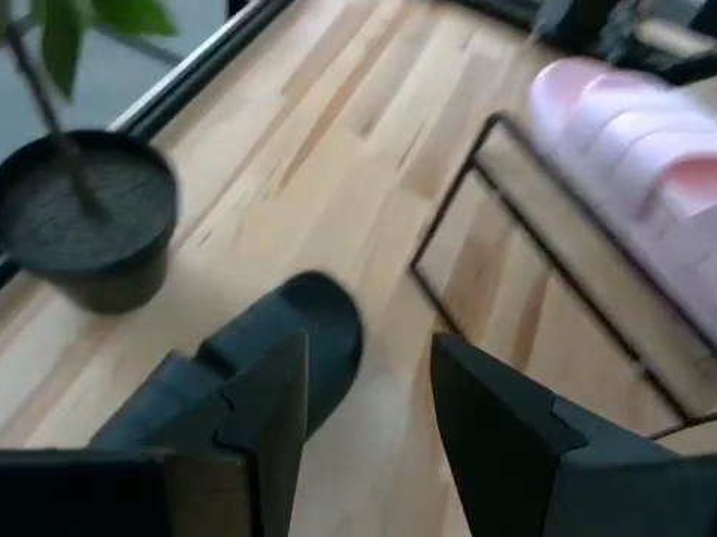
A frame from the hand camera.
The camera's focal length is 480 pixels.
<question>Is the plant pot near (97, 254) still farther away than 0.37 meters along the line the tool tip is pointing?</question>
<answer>Nope</answer>
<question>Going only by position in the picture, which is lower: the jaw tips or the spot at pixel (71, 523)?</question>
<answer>The spot at pixel (71, 523)</answer>
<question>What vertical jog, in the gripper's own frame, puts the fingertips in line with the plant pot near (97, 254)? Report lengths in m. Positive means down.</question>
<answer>0.041</answer>
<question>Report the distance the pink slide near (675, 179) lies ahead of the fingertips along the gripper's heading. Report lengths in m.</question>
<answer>0.161</answer>
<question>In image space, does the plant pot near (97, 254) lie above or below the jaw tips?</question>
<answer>Above</answer>
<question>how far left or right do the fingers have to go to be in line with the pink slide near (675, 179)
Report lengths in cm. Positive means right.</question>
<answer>17.1</answer>
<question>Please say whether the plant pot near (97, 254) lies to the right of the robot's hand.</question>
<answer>Nope</answer>
